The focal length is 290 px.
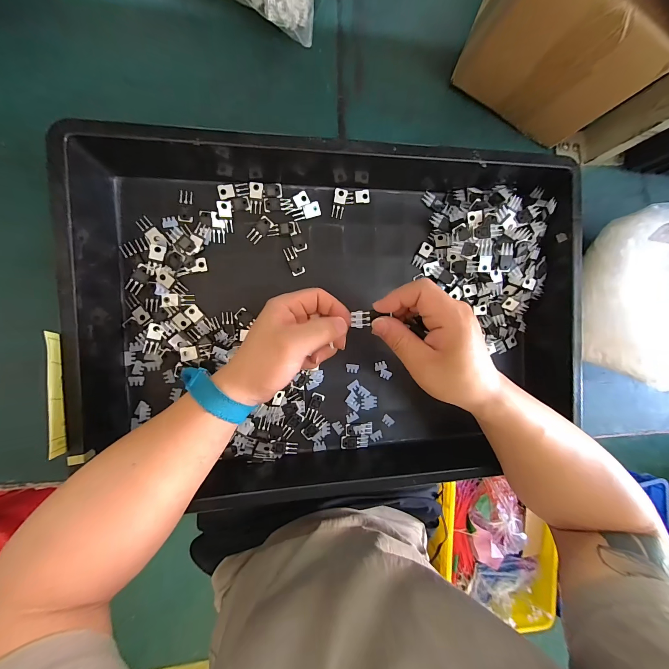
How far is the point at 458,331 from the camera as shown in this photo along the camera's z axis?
0.725ft

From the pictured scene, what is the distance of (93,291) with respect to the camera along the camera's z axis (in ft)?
1.040

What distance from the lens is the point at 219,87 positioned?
0.354m

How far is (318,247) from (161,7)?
13.19 inches

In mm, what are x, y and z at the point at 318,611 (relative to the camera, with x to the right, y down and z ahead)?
(-14, 243, 255)

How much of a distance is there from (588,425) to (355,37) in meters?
0.640

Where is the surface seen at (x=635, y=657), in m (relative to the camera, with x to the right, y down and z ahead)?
(0.218, 0.234, 0.210)

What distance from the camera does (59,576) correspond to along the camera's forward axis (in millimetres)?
196

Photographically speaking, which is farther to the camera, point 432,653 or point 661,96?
point 661,96

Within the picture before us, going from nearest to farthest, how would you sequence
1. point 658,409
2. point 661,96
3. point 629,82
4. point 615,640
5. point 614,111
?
point 615,640, point 629,82, point 661,96, point 614,111, point 658,409

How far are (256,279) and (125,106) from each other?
9.58 inches

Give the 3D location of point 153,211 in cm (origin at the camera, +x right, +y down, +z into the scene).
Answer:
(-20.5, -14.0, 32.9)

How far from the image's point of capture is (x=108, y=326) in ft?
1.061

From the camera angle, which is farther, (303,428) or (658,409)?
(658,409)

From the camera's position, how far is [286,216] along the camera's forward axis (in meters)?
0.352

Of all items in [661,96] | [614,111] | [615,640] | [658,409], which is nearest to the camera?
[615,640]

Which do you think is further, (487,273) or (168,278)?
(487,273)

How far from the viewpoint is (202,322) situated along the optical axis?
0.342 metres

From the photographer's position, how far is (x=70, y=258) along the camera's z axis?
0.260 metres

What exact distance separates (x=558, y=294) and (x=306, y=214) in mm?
332

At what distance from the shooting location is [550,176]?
0.363 metres

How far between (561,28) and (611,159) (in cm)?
22.1

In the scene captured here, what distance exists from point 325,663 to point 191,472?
17.2 centimetres
